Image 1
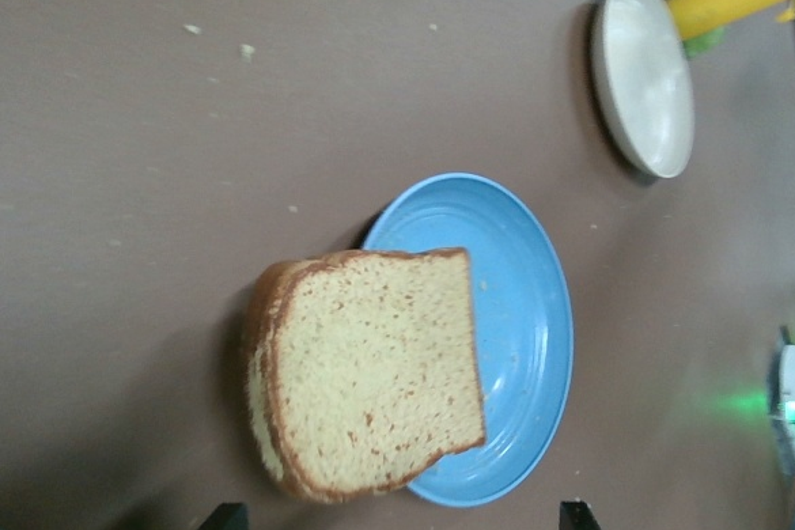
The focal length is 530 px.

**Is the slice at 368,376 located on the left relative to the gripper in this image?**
Yes.

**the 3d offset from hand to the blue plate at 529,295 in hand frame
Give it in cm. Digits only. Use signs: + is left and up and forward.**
-7.5, 5.6, 22.5

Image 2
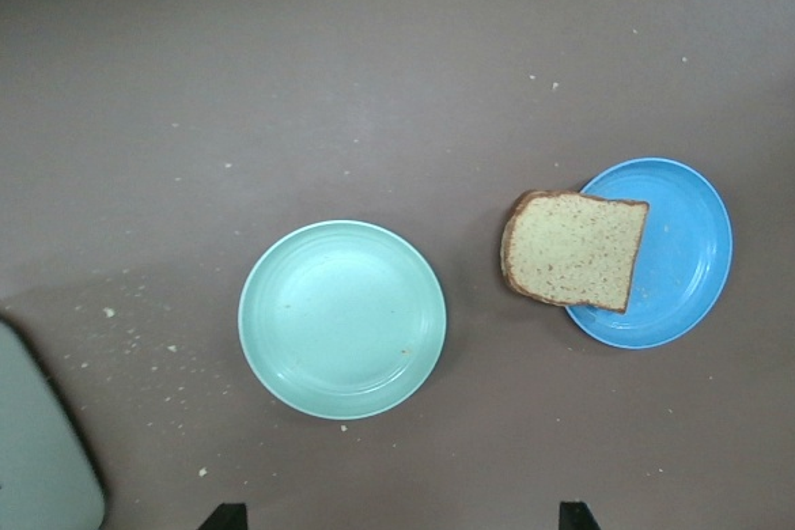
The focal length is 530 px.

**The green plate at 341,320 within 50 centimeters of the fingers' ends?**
Yes.

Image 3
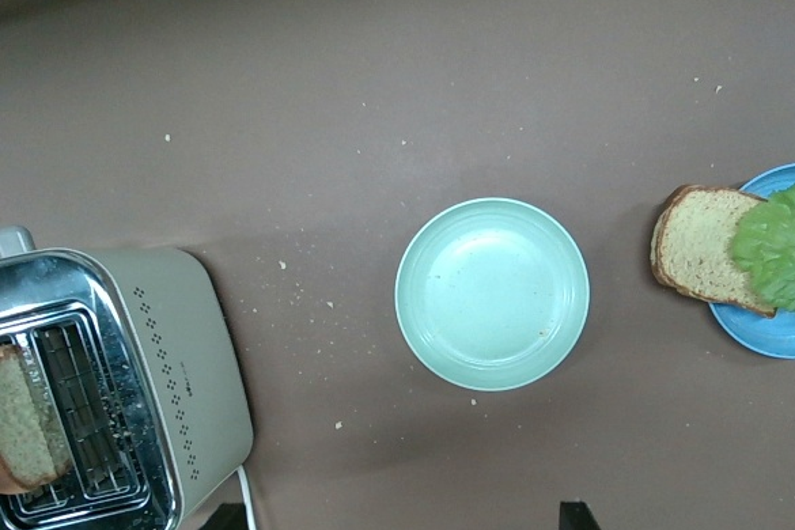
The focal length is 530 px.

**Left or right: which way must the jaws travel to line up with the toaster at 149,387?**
left

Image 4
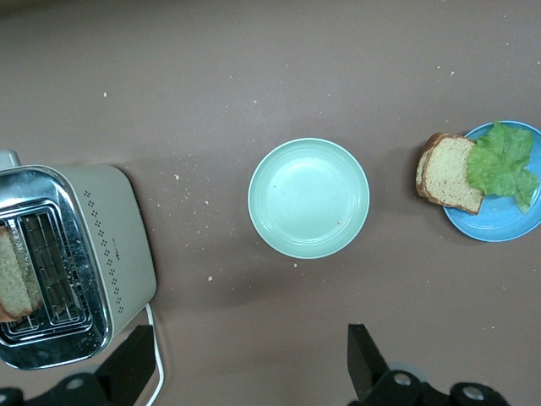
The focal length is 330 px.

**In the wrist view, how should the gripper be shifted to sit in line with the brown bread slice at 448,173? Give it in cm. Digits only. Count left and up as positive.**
-27.7, 8.3

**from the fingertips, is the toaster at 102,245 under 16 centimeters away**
No.

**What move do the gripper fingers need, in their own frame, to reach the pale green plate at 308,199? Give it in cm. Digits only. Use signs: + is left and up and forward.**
-7.0, 4.1, 39.2

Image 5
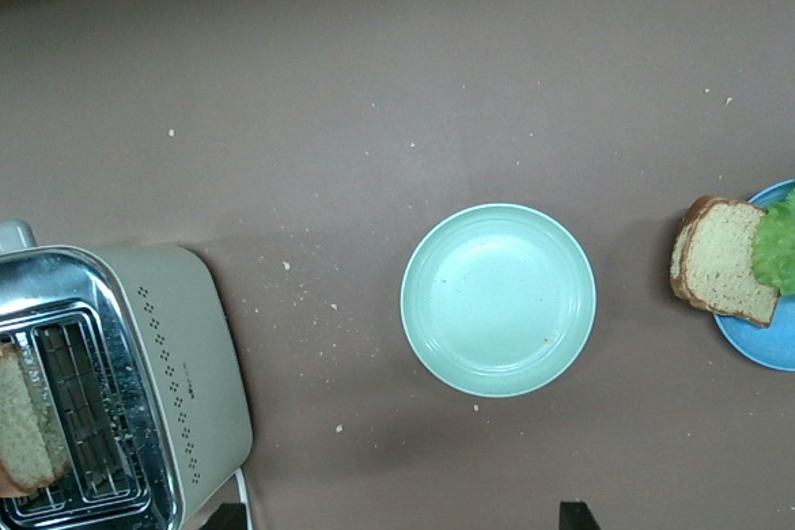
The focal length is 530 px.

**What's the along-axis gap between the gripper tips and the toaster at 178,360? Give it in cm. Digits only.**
27.1

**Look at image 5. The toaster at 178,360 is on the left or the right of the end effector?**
left

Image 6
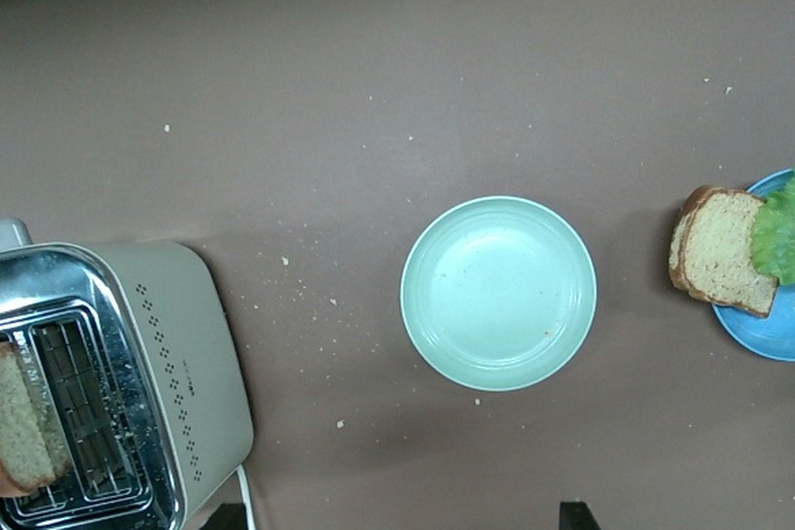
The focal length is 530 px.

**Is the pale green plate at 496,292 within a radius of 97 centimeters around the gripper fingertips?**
Yes.

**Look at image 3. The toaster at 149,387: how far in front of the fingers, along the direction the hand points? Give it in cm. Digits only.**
23.6

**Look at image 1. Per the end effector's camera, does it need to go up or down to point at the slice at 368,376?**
up

